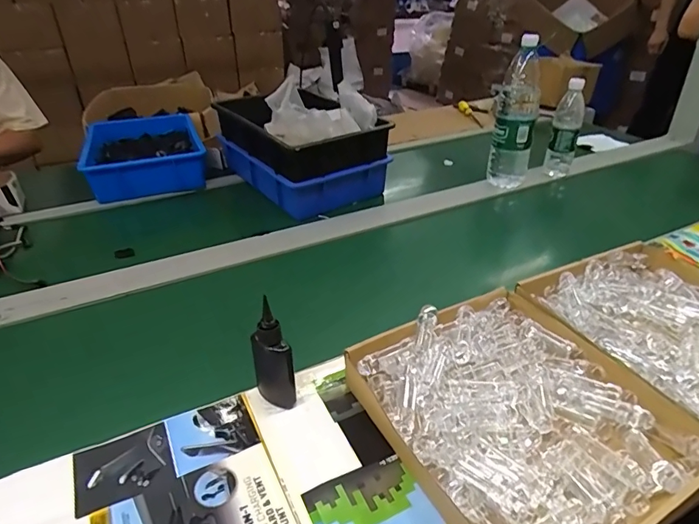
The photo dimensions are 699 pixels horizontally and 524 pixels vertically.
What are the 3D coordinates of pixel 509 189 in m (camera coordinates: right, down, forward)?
(0.379, -0.172, 1.082)

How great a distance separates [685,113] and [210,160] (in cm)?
137.3

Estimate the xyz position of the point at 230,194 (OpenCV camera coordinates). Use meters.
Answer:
(-0.294, -0.168, 1.129)

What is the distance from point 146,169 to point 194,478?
0.762 meters

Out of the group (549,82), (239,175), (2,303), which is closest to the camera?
(2,303)

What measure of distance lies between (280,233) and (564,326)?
1.810ft

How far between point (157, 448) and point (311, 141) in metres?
0.637

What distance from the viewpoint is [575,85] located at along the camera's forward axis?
1034 mm

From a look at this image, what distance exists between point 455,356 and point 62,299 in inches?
24.50

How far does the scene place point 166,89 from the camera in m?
2.467

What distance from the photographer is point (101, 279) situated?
31.25 inches

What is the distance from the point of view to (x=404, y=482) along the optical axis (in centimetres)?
46.4

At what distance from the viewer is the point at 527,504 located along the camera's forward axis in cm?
40.5

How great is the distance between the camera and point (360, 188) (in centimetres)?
101.8

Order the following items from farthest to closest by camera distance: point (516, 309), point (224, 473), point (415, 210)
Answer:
point (415, 210) → point (516, 309) → point (224, 473)

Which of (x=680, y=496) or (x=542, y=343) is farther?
(x=542, y=343)

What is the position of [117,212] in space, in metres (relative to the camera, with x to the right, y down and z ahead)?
(-0.544, -0.116, 1.072)

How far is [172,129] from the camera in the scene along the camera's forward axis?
1333 millimetres

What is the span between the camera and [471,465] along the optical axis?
426mm

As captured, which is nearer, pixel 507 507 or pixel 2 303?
pixel 507 507

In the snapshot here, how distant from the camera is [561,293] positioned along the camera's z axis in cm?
65.6

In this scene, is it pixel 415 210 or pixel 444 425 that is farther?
pixel 415 210

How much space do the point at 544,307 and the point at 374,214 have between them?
44.2 cm
